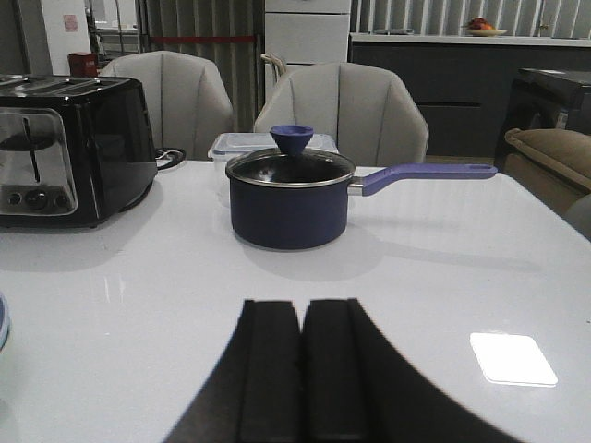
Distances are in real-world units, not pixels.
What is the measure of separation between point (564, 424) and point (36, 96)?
0.632 metres

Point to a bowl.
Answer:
(3, 334)

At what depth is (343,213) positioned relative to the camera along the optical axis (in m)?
0.602

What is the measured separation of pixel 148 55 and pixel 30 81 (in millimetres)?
937

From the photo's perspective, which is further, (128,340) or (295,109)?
(295,109)

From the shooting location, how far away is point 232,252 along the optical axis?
1.879ft

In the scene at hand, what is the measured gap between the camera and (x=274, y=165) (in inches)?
23.45

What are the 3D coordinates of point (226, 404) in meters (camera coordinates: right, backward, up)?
(-0.011, -0.080, -0.034)

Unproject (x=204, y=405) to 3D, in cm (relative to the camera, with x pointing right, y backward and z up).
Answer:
(-1.5, -7.9, -3.4)

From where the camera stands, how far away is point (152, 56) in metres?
1.566

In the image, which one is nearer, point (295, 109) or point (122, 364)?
point (122, 364)

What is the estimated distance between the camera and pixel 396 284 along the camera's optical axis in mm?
511

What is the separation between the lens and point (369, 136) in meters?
1.344

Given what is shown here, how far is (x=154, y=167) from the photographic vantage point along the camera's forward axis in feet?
2.572

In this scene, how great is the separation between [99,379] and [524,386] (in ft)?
1.123

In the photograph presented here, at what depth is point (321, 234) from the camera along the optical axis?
57.7 cm

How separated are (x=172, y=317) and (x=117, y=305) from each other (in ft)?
0.206

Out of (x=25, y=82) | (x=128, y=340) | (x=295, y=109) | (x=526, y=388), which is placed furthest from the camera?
(x=295, y=109)
